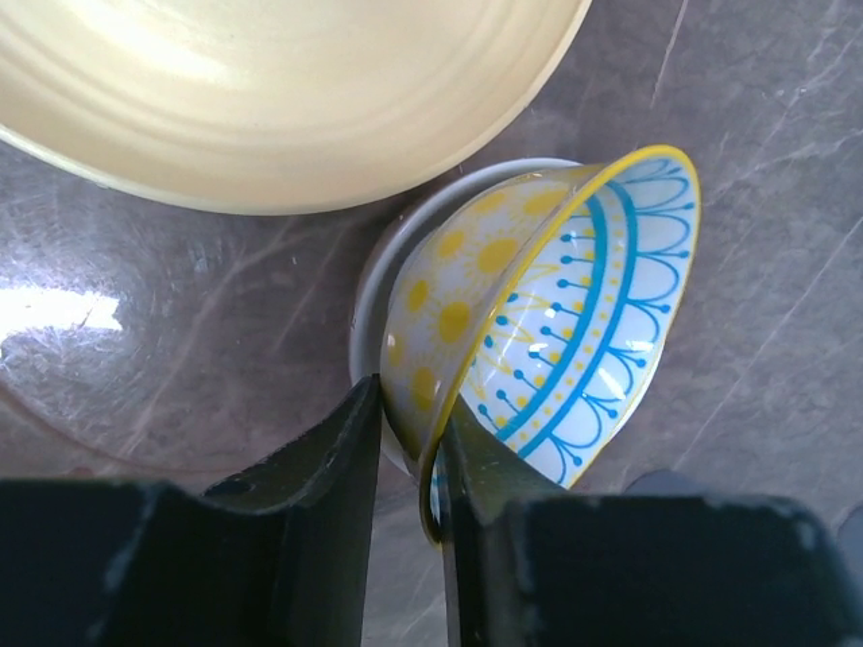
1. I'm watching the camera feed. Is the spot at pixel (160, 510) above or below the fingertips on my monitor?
below
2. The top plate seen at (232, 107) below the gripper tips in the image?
no
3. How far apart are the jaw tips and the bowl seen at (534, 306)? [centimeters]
7.2 cm
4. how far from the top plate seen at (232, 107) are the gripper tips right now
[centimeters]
9.0 cm
